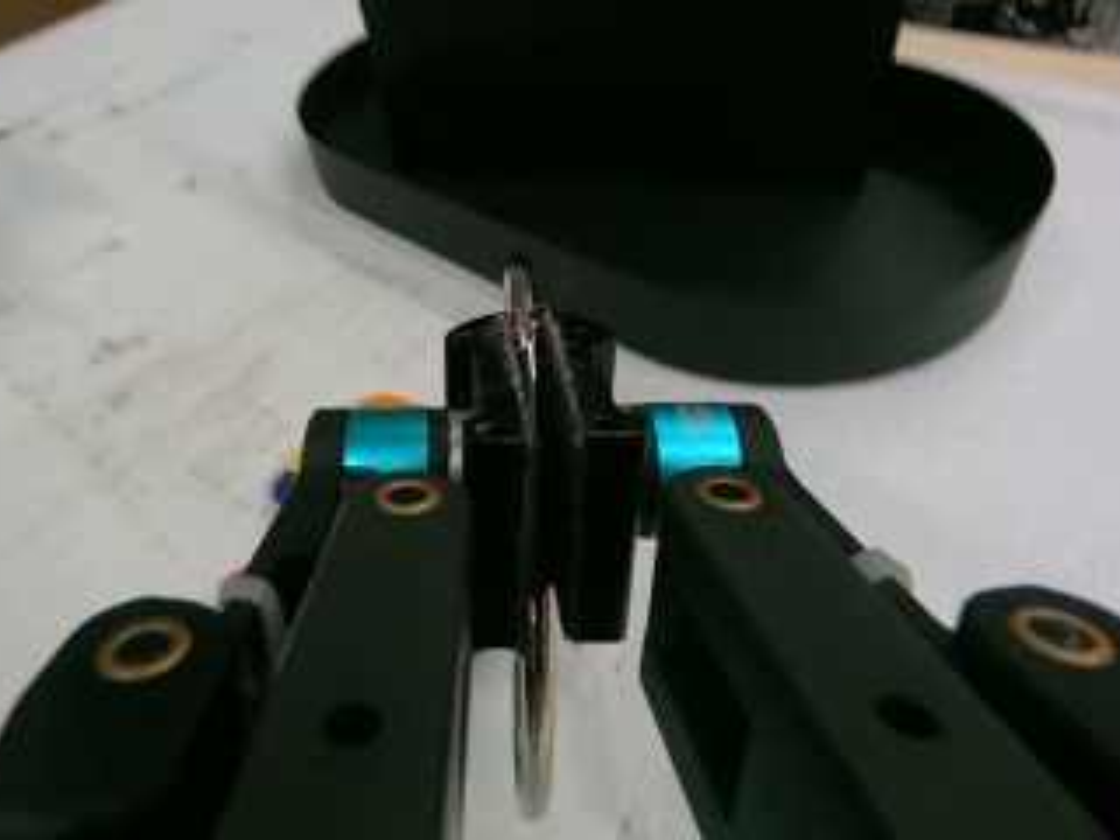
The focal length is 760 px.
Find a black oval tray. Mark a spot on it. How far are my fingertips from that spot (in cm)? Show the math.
Where the fingertips would meet: at (522, 463), depth ≈ 11.2 cm
Black oval tray: at (757, 285), depth ≈ 25.0 cm
Ahead = object depth - fingertip depth = 25.0 - 11.2 = 13.8 cm
Right of the fingertips ≈ 8.9 cm
Down from the fingertips ≈ -5.1 cm
Total distance = √(ahead² + right² + down²) = √(13.8² + 8.9² + (-5.1)²) = 17.2 cm
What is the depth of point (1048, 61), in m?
0.32
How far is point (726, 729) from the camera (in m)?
0.07
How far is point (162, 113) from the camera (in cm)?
42.5
